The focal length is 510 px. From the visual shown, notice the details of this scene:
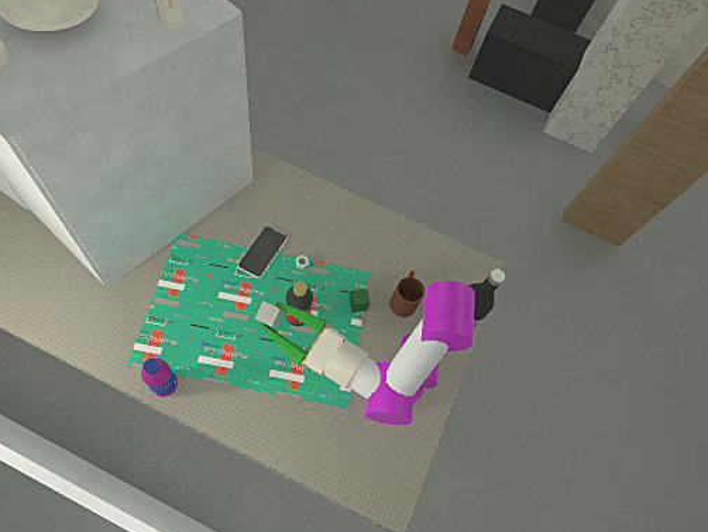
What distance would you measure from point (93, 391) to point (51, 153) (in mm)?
1304

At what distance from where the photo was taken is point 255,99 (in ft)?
8.78

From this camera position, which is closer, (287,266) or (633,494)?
(287,266)

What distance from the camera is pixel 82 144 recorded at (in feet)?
2.91

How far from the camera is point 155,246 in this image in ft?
4.16

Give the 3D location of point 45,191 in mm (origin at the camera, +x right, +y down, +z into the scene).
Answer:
(-549, -133, 896)

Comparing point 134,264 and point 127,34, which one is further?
point 134,264

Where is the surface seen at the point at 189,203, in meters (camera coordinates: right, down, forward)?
(-0.412, -0.154, 1.262)

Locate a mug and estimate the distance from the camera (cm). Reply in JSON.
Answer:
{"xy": [409, 292], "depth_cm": 131.4}

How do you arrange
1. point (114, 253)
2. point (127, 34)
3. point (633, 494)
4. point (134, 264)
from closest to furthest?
1. point (127, 34)
2. point (114, 253)
3. point (134, 264)
4. point (633, 494)

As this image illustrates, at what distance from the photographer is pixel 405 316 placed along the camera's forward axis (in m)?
1.29

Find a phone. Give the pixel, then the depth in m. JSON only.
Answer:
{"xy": [263, 251], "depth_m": 1.317}

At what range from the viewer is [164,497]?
5.702ft

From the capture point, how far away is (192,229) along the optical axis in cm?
133.3

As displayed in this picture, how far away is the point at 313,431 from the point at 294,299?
0.30 meters

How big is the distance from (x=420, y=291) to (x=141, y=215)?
682 millimetres

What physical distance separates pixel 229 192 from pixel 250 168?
0.09 metres

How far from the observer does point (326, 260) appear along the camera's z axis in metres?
1.34

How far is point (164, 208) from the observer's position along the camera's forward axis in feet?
3.91
